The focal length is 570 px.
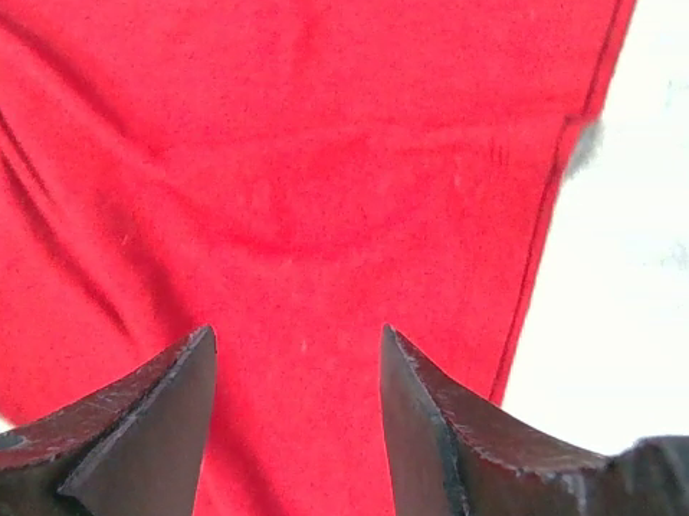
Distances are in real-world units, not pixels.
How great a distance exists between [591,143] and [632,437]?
5.18 inches

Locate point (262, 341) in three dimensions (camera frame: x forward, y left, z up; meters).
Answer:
(0.292, 0.043, -0.043)

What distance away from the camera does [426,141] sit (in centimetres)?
26.4

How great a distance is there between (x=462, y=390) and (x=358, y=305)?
178 millimetres

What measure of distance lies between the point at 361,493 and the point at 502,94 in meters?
0.20

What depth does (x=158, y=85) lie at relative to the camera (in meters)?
0.29

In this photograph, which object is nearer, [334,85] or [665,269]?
[665,269]

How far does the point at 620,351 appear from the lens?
0.25 m

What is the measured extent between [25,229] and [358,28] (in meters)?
0.22

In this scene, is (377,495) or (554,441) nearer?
(554,441)

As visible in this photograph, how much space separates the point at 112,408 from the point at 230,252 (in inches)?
8.16

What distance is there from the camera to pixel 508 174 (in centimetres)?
25.7

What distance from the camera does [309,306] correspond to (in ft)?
0.93

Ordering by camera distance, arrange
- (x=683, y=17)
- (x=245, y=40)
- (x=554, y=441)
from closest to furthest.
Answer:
(x=554, y=441) → (x=683, y=17) → (x=245, y=40)

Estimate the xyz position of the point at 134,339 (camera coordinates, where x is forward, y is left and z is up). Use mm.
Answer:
(308, 117, -46)

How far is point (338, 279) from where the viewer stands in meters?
0.28

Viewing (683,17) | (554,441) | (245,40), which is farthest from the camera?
(245,40)

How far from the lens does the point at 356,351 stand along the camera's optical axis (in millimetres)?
281

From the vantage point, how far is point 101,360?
31.4 centimetres

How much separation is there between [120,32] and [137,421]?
0.27 meters

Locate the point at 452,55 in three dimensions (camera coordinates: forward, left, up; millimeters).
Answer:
(258, -48, 91)

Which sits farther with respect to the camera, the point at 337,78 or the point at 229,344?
the point at 229,344

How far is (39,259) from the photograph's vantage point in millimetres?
319
